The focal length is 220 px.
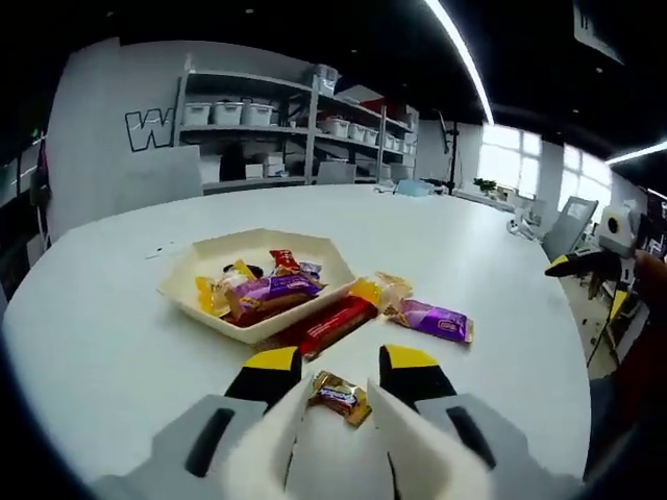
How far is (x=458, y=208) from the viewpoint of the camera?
0.945 m

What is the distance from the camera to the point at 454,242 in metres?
0.446

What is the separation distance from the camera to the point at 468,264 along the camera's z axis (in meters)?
0.338

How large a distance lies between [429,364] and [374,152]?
12.834ft

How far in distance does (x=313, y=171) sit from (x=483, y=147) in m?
4.233

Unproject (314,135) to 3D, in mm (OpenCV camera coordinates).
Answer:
(-276, -1311, 2261)

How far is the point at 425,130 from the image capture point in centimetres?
459.3

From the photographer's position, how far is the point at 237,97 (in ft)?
6.348

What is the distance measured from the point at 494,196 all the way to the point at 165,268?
3594 mm

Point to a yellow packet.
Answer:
(377, 292)

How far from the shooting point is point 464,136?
13.833 feet

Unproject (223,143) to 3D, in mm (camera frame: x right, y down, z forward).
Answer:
(-1283, -1205, 2008)

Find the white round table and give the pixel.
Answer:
(125, 313)

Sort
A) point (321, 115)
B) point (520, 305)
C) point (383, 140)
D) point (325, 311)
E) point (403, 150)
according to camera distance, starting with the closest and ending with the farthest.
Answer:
point (325, 311), point (520, 305), point (321, 115), point (383, 140), point (403, 150)

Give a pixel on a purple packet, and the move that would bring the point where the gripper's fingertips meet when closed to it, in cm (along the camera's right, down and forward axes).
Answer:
(438, 320), offset (9.2, 1.2, 5.2)

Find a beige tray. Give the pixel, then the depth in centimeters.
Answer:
(188, 286), 19.9 centimeters

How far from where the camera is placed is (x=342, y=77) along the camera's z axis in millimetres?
2812

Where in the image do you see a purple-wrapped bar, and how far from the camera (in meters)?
[273,292], 0.163 meters

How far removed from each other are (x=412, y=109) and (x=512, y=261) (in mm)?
5125

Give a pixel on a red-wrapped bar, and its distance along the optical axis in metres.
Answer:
(336,323), 0.170 metres

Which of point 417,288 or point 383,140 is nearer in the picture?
point 417,288

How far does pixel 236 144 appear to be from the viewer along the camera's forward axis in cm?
210.1

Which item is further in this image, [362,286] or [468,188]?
[468,188]
